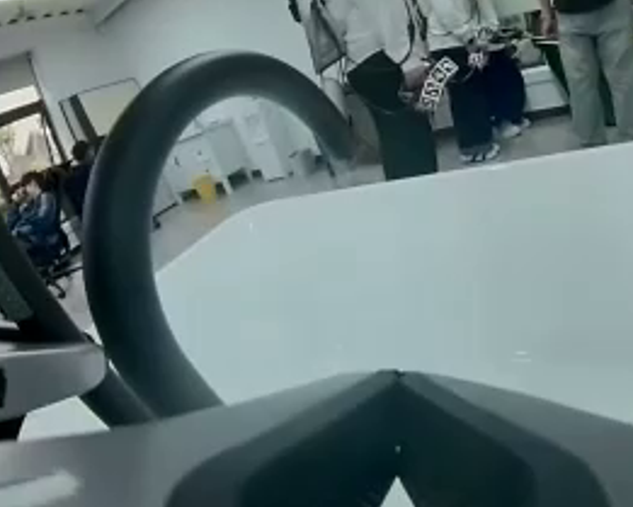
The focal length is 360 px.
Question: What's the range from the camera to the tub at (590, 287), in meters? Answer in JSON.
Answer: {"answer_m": 0.61}

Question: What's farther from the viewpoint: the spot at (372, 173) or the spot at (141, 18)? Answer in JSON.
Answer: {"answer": "spot at (141, 18)"}

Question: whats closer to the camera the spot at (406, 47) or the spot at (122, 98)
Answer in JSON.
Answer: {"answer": "spot at (406, 47)"}

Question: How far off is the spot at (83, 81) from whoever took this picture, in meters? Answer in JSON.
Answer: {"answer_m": 4.08}

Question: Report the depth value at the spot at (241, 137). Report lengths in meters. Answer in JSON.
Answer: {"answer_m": 4.01}

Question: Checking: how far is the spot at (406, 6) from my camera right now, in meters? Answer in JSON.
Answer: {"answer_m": 1.15}

